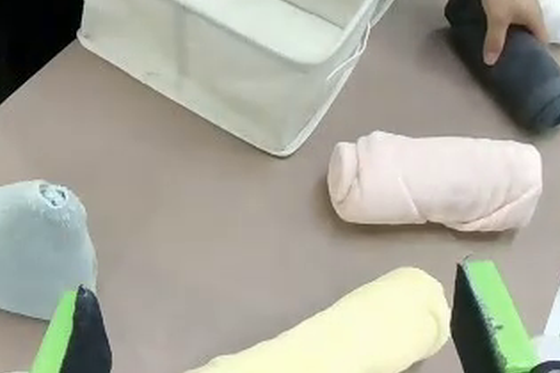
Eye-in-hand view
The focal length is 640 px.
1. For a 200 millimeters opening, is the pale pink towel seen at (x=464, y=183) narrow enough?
yes
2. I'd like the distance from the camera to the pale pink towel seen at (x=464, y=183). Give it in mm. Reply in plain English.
The distance between the lens and the pale pink towel seen at (x=464, y=183) is 576 millimeters.
